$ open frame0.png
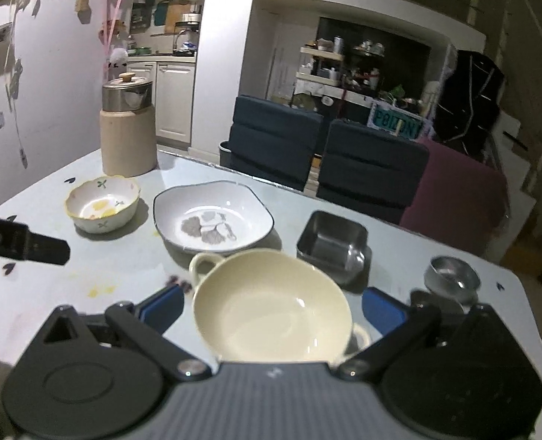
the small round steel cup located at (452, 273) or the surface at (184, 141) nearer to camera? the small round steel cup located at (452, 273)
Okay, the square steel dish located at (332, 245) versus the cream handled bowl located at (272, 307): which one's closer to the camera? the cream handled bowl
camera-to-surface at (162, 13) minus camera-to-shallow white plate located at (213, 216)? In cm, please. 177.4 cm
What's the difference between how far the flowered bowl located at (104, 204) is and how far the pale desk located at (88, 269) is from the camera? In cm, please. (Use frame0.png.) 11.2 cm
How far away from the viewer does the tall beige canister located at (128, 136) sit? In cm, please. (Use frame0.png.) 52.2 cm
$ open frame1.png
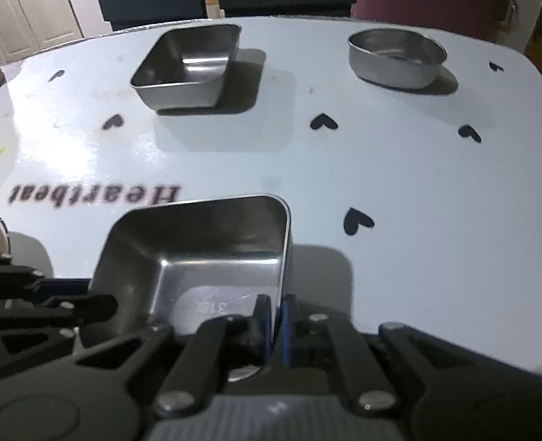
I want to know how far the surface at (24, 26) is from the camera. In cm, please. 170.3 cm
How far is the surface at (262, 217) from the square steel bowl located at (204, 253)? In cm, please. 4.8 cm
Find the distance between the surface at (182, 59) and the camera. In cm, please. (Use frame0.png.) 205.3 cm
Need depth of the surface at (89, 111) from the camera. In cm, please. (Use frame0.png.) 93.7 cm
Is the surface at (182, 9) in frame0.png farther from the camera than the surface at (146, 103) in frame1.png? yep
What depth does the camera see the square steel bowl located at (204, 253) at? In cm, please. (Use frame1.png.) 20.5 cm
